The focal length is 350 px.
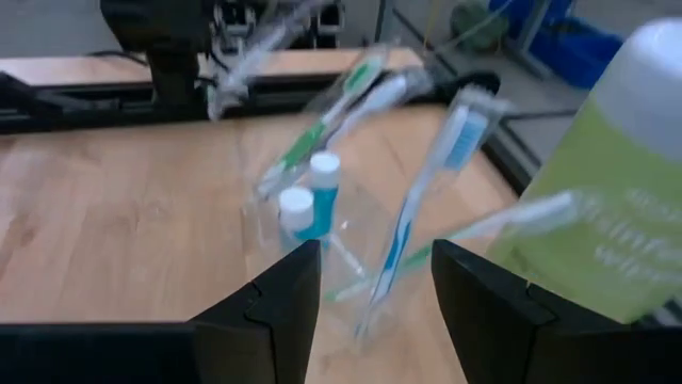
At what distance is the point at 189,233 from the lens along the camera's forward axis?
316 millimetres

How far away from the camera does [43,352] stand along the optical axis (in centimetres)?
3.5

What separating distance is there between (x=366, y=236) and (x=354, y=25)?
2950 mm

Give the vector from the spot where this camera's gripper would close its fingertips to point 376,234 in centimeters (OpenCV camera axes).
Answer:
(2.3, 2.1, 22.6)

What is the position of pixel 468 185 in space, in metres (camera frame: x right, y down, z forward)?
(0.145, -0.010, 0.395)

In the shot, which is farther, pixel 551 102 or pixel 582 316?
pixel 551 102

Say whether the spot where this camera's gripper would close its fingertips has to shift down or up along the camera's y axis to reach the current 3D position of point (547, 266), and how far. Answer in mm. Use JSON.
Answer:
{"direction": "down", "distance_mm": 28}

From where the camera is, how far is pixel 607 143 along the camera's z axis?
0.551 feet

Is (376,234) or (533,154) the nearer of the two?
(376,234)

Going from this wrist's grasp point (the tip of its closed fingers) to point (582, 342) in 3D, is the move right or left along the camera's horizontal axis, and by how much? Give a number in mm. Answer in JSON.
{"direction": "right", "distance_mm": 23}

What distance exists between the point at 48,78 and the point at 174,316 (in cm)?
42.2

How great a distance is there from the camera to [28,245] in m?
0.292

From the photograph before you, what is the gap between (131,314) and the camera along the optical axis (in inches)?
10.24

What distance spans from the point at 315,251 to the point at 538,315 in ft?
0.181

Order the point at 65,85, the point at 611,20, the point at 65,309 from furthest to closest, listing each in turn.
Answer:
1. the point at 611,20
2. the point at 65,85
3. the point at 65,309

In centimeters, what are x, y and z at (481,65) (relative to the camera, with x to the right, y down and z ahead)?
(106.8, -98.7, 263.6)

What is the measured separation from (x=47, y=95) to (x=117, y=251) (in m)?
0.222

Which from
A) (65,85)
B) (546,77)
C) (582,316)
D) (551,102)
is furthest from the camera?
(546,77)

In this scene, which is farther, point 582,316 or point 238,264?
point 238,264

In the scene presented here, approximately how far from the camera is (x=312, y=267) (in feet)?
0.282

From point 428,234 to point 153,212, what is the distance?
268 millimetres

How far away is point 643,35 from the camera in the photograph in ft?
0.541

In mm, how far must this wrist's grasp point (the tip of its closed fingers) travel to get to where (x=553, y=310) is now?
55

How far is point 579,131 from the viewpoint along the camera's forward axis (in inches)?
7.37

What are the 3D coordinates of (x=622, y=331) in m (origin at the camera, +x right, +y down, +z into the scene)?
(0.035, 0.017, 0.042)

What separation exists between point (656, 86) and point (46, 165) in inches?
19.48

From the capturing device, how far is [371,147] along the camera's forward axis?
16.80 inches
